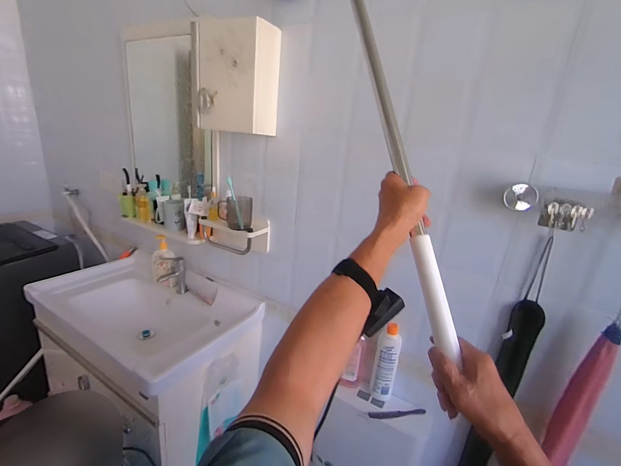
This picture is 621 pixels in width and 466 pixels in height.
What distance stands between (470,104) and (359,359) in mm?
758

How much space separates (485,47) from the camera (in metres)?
0.66

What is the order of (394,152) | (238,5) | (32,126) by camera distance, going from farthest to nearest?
(32,126)
(238,5)
(394,152)

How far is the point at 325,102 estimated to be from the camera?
846mm

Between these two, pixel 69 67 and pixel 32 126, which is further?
pixel 32 126

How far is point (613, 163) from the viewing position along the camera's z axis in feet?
1.94

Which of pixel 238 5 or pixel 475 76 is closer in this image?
pixel 475 76

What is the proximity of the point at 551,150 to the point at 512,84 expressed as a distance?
0.17 metres

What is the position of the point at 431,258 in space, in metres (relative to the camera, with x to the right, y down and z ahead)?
(0.174, 0.036, 0.428)

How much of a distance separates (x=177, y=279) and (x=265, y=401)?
3.631ft

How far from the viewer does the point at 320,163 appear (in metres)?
0.90

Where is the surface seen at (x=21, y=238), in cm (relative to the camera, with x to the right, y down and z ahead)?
(-147.9, 3.0, 152.4)

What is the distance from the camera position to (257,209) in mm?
1037

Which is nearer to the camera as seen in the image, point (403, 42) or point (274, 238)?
point (403, 42)

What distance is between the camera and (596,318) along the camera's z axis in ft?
2.02

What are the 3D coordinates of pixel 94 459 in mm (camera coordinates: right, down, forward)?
(-745, 780, 1026)

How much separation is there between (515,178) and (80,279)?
1512 millimetres

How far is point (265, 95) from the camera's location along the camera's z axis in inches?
34.70

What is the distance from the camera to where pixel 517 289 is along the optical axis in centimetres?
70.7

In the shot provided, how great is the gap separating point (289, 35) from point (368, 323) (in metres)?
0.85

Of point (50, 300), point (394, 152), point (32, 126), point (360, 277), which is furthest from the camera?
point (32, 126)

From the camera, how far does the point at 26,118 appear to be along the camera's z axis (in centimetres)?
200.5

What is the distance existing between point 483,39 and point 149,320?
55.34 inches
